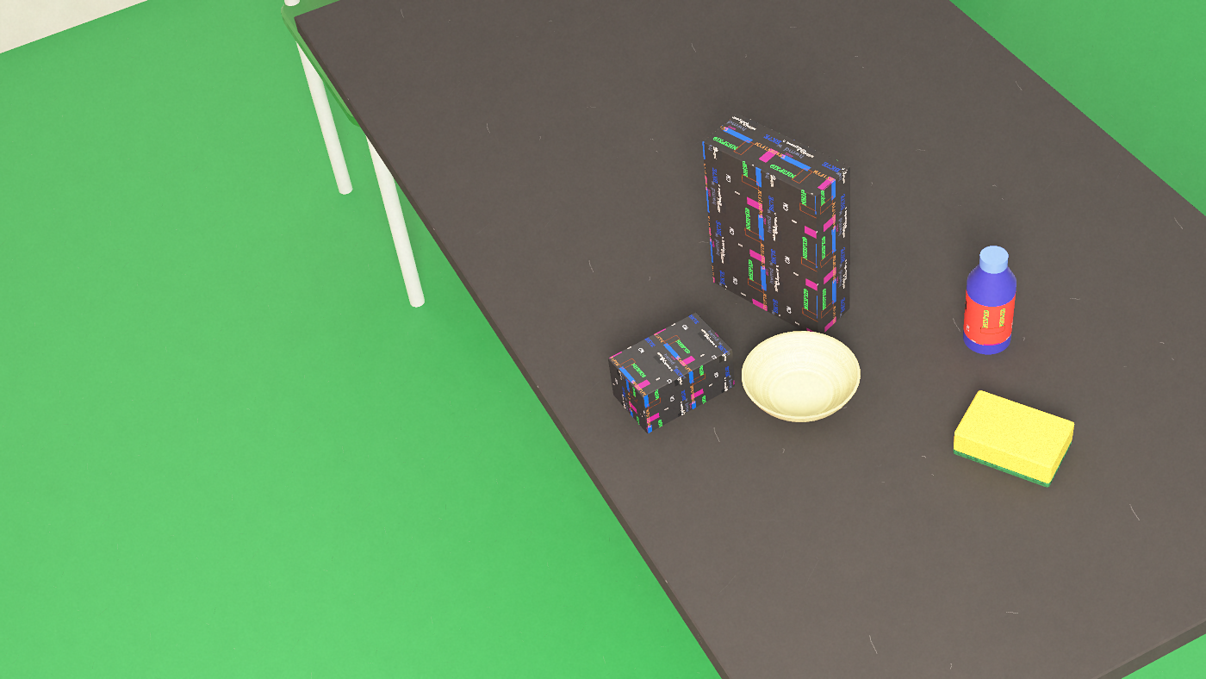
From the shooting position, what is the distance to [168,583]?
109.39 inches

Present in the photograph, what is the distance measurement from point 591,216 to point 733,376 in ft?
1.136

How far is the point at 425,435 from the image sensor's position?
2.944 meters

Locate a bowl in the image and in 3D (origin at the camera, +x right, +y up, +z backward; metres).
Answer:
(800, 376), at (0.223, -0.041, -1.906)

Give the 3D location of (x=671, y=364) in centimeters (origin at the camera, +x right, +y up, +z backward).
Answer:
(7.5, -2.7, -185.9)

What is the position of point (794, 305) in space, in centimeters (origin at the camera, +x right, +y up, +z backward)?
(22.0, 3.9, -193.8)

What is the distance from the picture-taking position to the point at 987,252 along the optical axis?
1833 millimetres

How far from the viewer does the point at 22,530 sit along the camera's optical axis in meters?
2.890

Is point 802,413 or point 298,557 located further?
point 298,557

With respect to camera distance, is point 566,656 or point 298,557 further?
point 298,557

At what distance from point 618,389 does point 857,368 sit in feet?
0.876

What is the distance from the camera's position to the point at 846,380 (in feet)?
6.153

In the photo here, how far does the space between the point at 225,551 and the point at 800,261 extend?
4.391 feet

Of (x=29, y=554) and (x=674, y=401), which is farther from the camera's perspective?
(x=29, y=554)

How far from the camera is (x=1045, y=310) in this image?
6.369 ft

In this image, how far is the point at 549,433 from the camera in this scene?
2.917 m

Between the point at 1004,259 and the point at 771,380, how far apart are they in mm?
289

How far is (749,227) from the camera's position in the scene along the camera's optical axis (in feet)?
6.255
